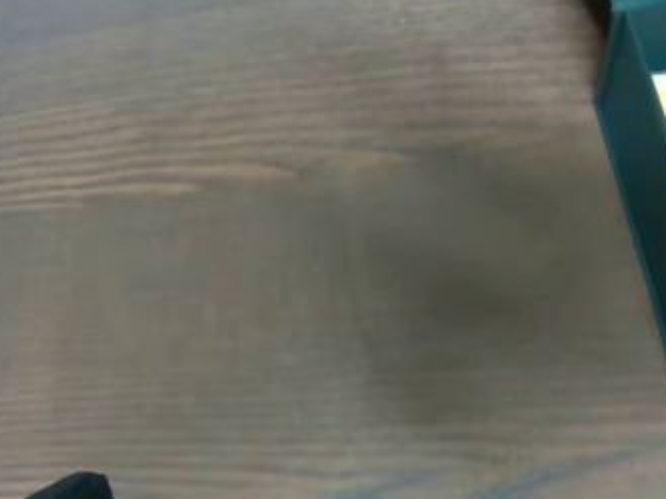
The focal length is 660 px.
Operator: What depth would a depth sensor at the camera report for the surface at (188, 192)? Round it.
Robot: 17 inches
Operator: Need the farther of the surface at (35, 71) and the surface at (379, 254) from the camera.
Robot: The surface at (35, 71)
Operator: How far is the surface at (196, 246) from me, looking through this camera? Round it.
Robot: 16 inches
